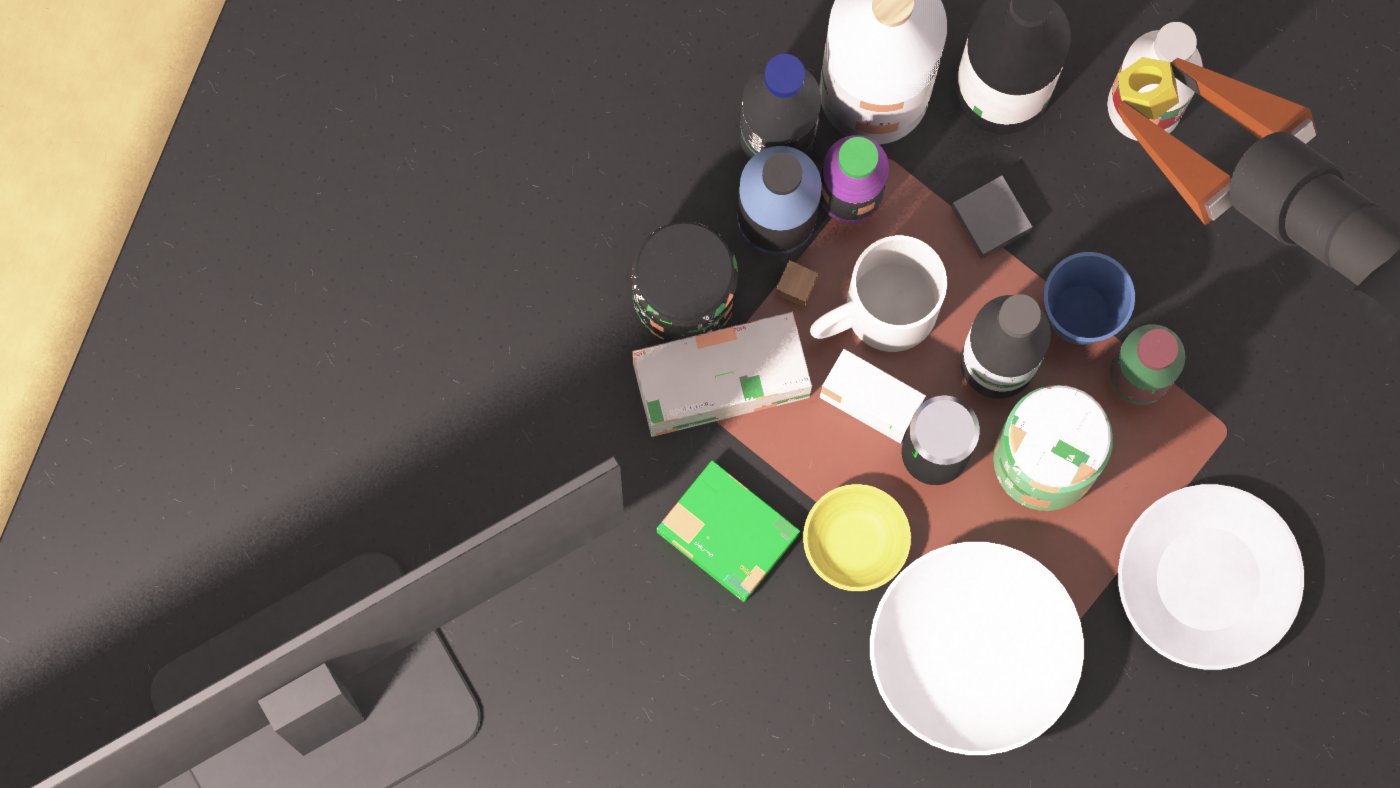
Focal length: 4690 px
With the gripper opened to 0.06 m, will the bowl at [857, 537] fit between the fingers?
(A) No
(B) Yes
(A)
